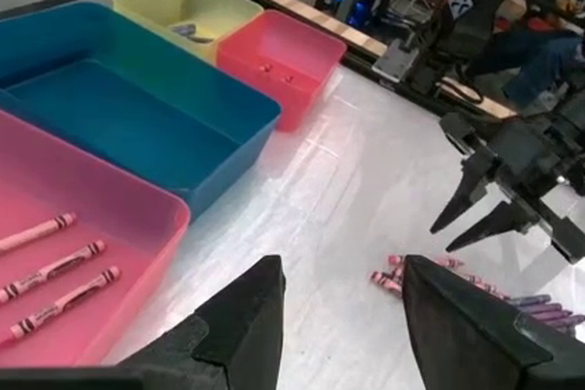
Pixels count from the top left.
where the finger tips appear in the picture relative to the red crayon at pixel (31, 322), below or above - above
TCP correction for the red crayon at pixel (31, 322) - left 0.185 m, down 0.117 m
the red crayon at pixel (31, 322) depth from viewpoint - 0.287 m
